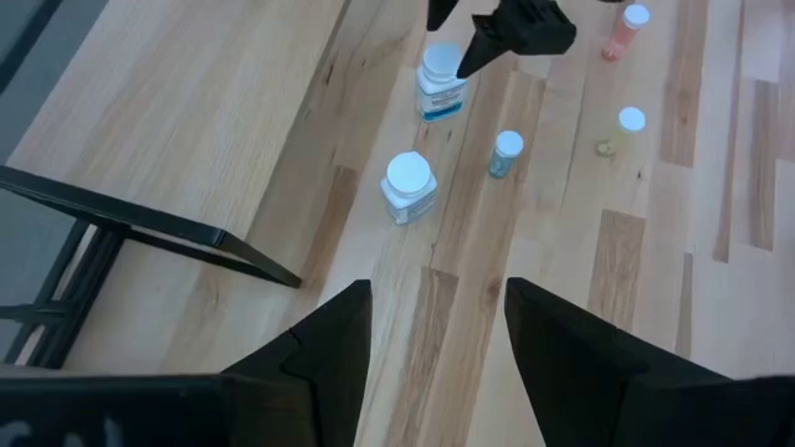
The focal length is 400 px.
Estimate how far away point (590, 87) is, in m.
0.48
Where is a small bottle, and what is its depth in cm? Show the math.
Location: (440, 87)
Opposite edges: (440, 44), (440, 119)
Size in the image = 119 - 44 = 75 px
Physical size ≈ 8.3 cm
Depth = focal length · physical size / size in the image = 400 · 8.3 / 75 = 44.3 cm
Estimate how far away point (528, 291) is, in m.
0.10
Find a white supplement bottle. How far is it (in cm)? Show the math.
Location: (410, 180)
Opposite edges: (385, 197), (432, 175)
Size in the image = √((432 - 385)² + (197 - 175)²) = 52 px
Physical size ≈ 4.8 cm
Depth = focal length · physical size / size in the image = 400 · 4.8 / 52 = 36.9 cm
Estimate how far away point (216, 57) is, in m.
0.32
